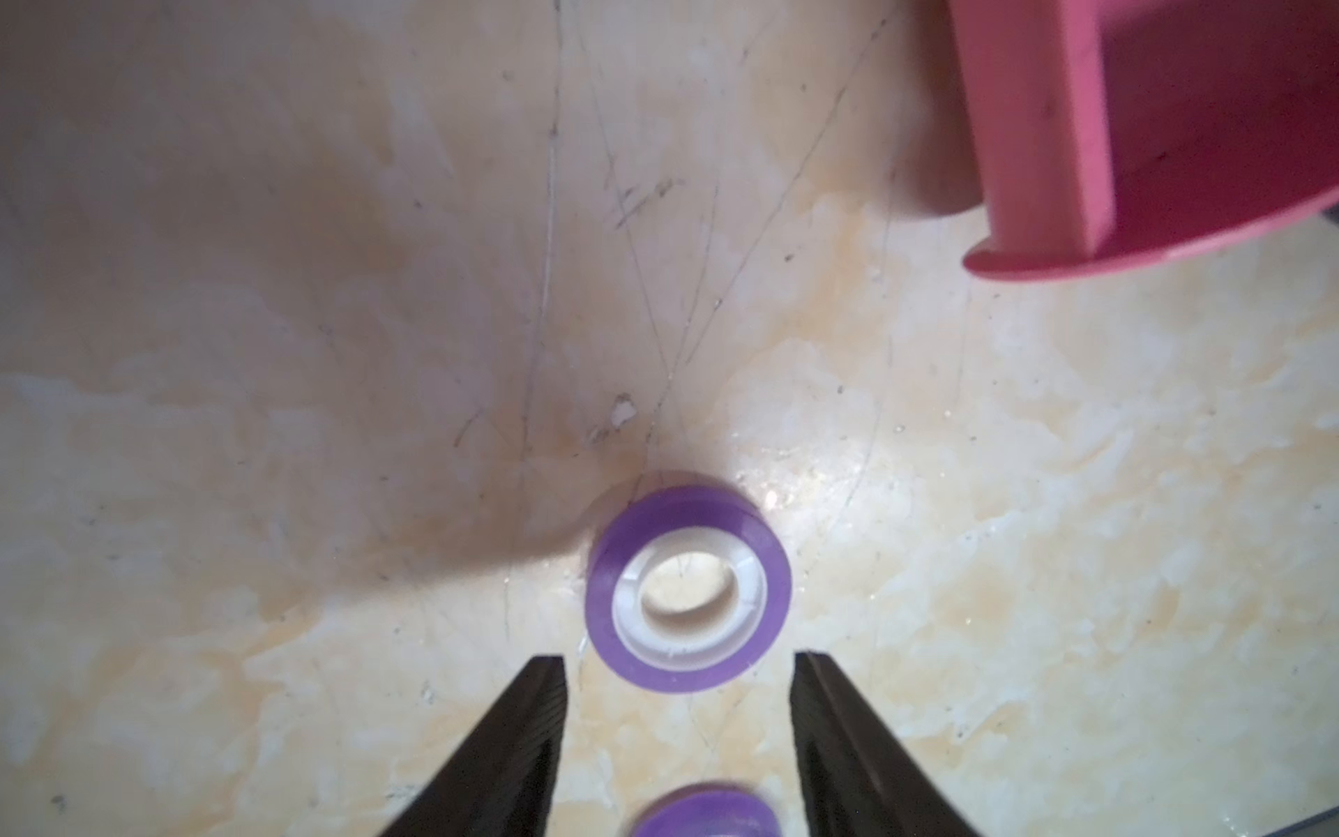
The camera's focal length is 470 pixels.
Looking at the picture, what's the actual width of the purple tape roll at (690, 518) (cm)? 5.3 cm
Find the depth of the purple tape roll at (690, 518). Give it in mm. 115 mm
